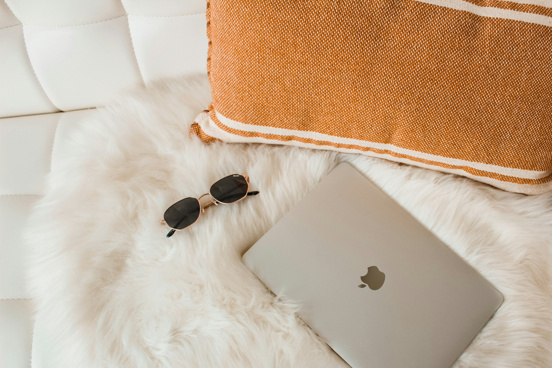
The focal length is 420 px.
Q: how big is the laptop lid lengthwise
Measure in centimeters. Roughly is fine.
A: 30 centimeters
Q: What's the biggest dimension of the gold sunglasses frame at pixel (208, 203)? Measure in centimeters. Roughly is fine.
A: 14 centimeters
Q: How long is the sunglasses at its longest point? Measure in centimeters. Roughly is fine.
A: 13 centimeters
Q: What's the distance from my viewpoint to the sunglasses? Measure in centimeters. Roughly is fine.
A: 58 centimeters
